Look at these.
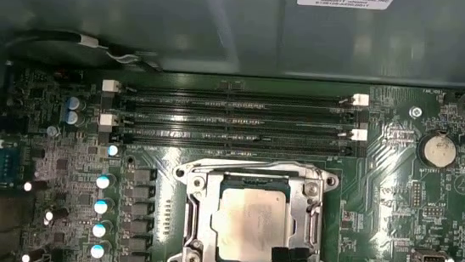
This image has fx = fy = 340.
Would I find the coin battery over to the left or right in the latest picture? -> Right.
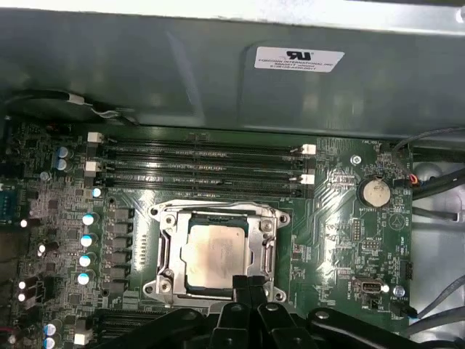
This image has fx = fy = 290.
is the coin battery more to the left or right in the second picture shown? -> Right.
